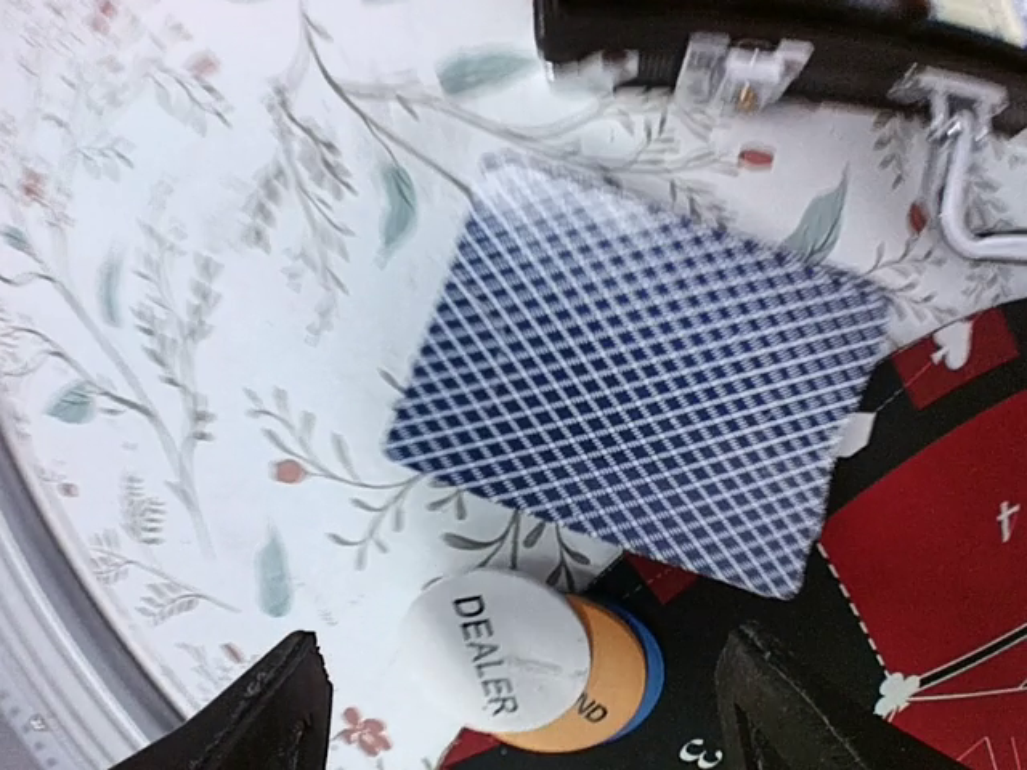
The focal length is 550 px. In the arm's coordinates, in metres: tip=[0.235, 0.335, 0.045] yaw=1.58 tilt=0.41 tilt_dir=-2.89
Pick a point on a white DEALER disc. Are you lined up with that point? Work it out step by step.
White DEALER disc: pixel (493, 645)
Going straight down, the gripper lands at: (534, 602)
Offset right in the picture: about -0.010 m
Offset up in the picture: about -0.012 m
Picture right, in the arm's axes = (cos(yaw), sin(yaw)) = (cos(1.58), sin(1.58)) = (-0.009, 1.000)
Picture up, in the arm's axes = (-sin(yaw), cos(yaw)) = (-1.000, -0.009)
Move = offset right * picture right + offset up * picture up = -0.010 * (-0.009, 1.000) + (-0.012) * (-1.000, -0.009) = (0.012, -0.010) m
Goal = tip + move = (0.235, 0.335) + (0.012, -0.010) = (0.247, 0.325) m
Length of the move = sqrt(0.012^2 + (-0.010)^2) = 0.016 m
Lined up (within 0.02 m)? 0.016 < 0.02, so yes
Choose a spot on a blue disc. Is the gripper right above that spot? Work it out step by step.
Blue disc: pixel (653, 658)
Going straight down, the gripper lands at: (534, 602)
Offset right in the picture: about 0.030 m
Offset up in the picture: about -0.019 m
Picture right, in the arm's axes = (cos(yaw), sin(yaw)) = (cos(1.58), sin(1.58)) = (-0.009, 1.000)
Picture up, in the arm's axes = (-sin(yaw), cos(yaw)) = (-1.000, -0.009)
Move = offset right * picture right + offset up * picture up = 0.030 * (-0.009, 1.000) + (-0.019) * (-1.000, -0.009) = (0.019, 0.030) m
Goal = tip + move = (0.235, 0.335) + (0.019, 0.030) = (0.254, 0.365) m
Length of the move = sqrt(0.019^2 + 0.030^2) = 0.036 m
Lined up (within 0.02 m)? 0.036 >= 0.02, so no
